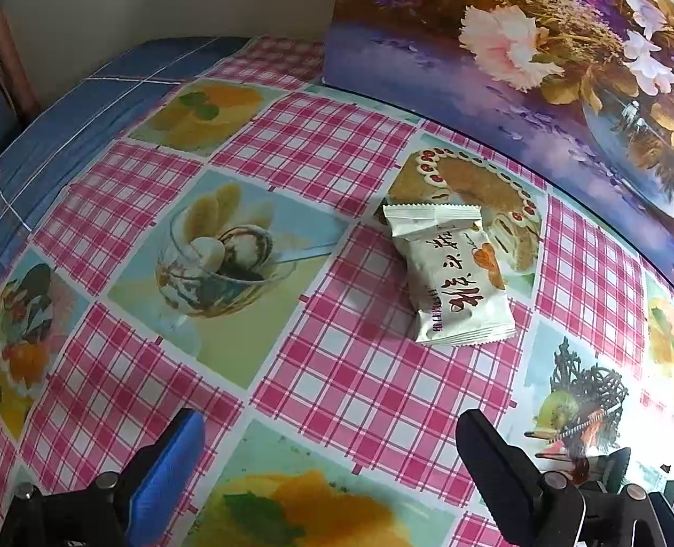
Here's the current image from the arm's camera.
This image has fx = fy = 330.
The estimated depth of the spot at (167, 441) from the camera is 7.7 cm.
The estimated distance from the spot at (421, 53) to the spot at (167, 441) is 31.0 cm.
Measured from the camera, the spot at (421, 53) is 23.0 cm away.
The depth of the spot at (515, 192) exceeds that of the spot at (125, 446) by 10.1 cm.
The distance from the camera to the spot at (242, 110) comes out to 26.4 cm.
